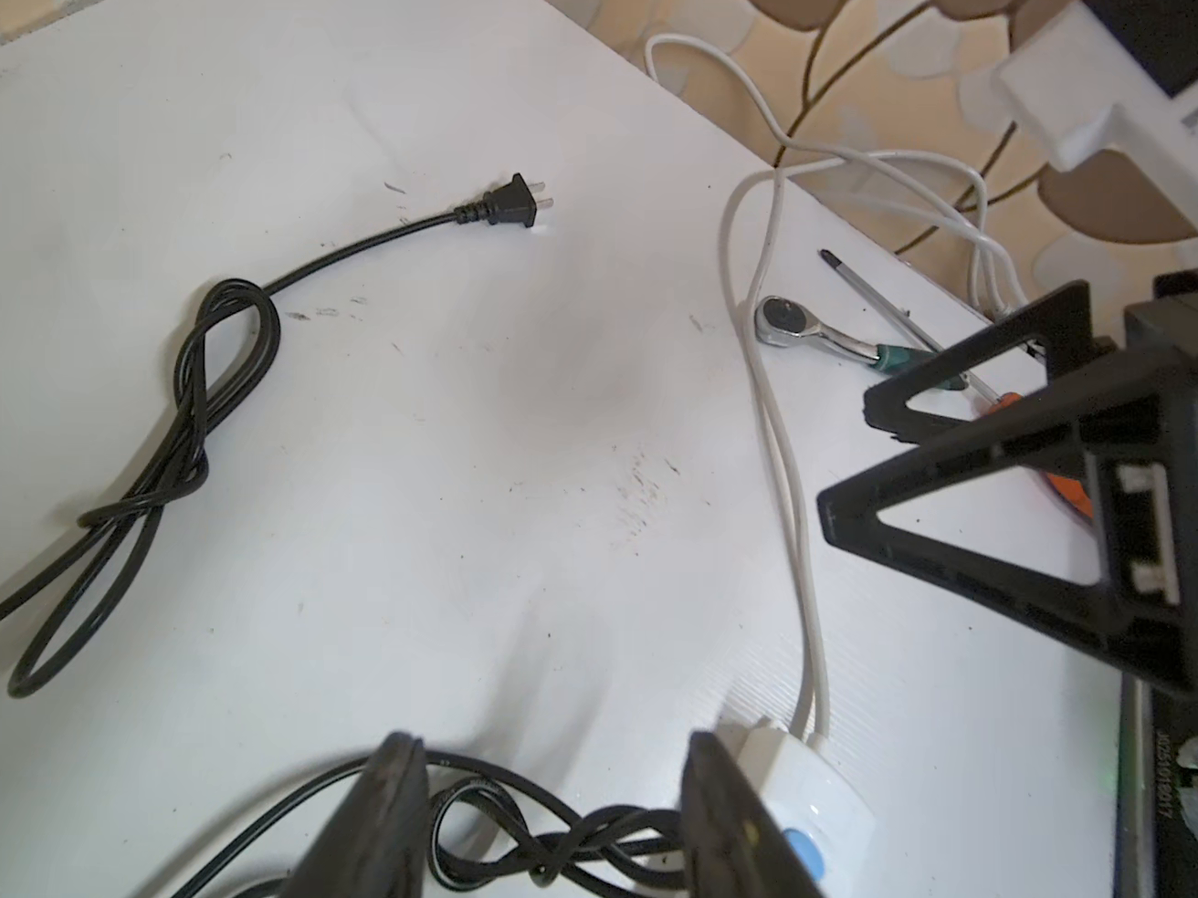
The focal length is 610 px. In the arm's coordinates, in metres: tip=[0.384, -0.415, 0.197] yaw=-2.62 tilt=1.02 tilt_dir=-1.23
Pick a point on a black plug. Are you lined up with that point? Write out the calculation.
Black plug: at (505, 207)
Where the gripper would land, going straight down: (432, 783)
Offset right in the picture ≈ 0.014 m
Offset up in the picture ≈ 0.271 m
Picture right, in the arm's axes = (cos(yaw), sin(yaw)) = (cos(-2.62), sin(-2.62)) = (-0.867, -0.498)
Picture up, in the arm's axes = (-sin(yaw), cos(yaw)) = (0.498, -0.867)
Move = offset right × picture right + offset up × picture up = 0.014 × (-0.867, -0.498) + 0.271 × (0.498, -0.867) = (0.123, -0.242) m
Goal = tip + move = (0.384, -0.415) + (0.123, -0.242) = (0.507, -0.657) m
Length of the move = √(0.123² + (-0.242)²) = 0.271 m
Lined up (within 0.02 m)? 0.271 ≥ 0.02, so no
